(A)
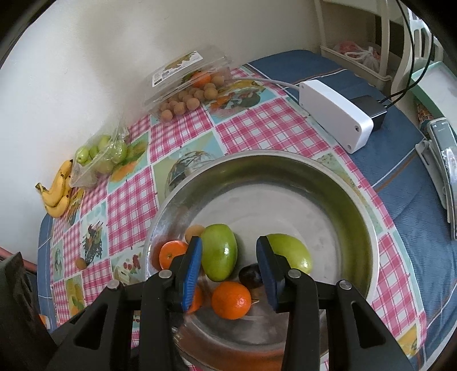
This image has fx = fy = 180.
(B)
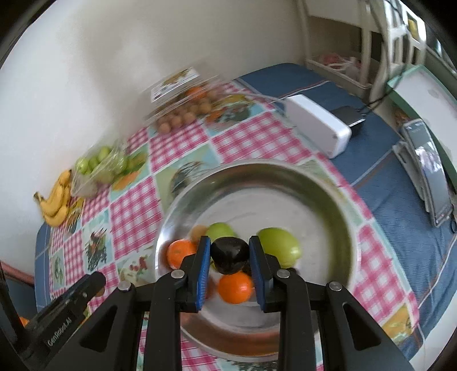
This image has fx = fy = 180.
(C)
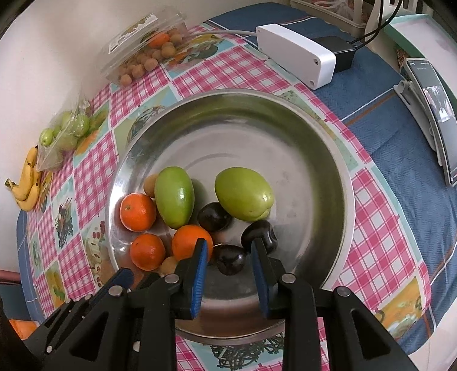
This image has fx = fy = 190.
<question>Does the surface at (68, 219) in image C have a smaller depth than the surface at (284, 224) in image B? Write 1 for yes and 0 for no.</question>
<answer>0</answer>
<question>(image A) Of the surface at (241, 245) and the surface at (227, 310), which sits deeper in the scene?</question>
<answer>The surface at (241, 245)</answer>
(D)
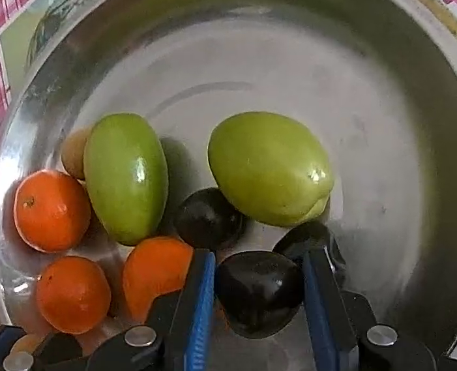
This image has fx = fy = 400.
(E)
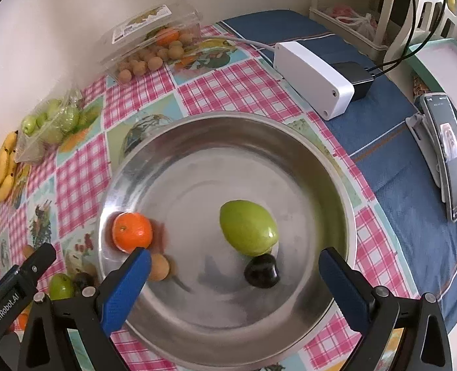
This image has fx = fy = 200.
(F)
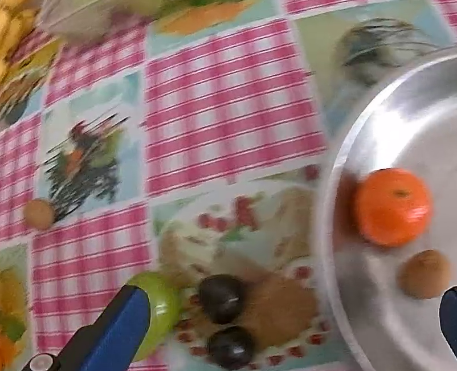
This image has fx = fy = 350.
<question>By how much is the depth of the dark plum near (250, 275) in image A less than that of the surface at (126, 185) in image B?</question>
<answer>17.2 cm</answer>
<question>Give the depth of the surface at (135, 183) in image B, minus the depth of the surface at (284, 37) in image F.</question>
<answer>6.1 cm</answer>
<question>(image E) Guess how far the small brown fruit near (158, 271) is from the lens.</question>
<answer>About 15.7 cm</answer>
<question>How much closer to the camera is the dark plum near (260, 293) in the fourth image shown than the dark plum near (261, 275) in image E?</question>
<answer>2.7 cm</answer>
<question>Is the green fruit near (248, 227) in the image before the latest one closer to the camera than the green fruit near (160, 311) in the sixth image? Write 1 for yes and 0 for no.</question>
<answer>1</answer>
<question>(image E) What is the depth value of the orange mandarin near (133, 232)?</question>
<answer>About 16.0 cm</answer>
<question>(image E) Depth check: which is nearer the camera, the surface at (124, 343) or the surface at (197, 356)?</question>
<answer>The surface at (197, 356)</answer>
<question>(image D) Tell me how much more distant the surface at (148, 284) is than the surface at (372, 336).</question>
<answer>About 6.3 cm</answer>
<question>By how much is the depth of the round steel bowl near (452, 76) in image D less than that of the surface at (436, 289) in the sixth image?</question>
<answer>2.1 cm</answer>
